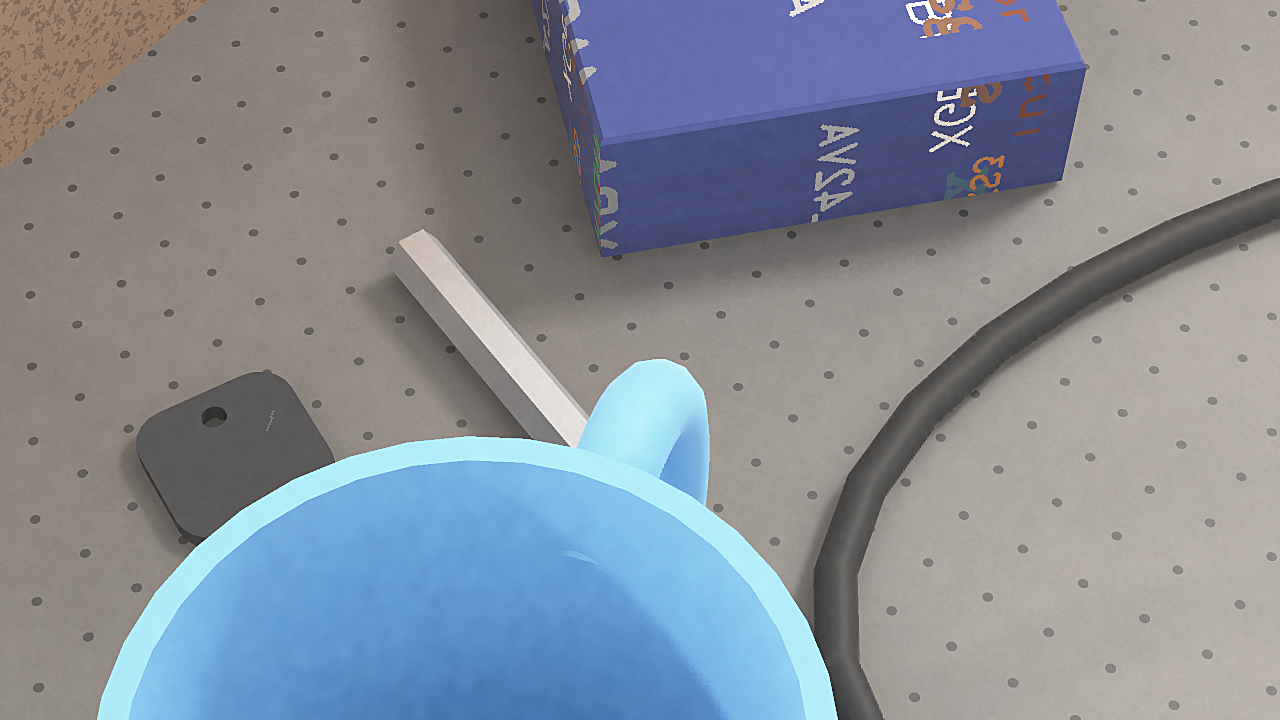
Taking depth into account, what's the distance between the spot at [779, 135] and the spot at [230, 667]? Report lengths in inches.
6 in
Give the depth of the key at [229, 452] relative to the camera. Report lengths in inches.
15 in
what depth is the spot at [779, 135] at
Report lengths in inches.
15 in
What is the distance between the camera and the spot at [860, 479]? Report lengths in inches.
14 in
